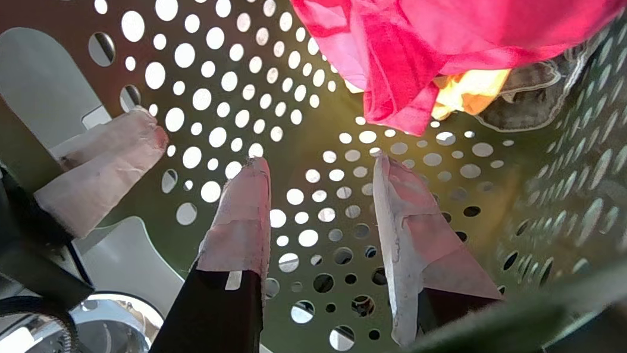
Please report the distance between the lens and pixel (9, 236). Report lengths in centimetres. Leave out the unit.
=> 17.6
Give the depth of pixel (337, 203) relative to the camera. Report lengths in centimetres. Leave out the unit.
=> 36.1
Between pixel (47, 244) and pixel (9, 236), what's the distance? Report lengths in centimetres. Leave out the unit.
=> 2.3
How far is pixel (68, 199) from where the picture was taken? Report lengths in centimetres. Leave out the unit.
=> 20.9
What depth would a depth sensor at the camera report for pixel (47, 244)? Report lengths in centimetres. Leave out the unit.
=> 19.7
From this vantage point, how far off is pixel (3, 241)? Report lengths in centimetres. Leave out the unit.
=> 17.5
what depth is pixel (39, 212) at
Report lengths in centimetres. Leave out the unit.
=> 20.5
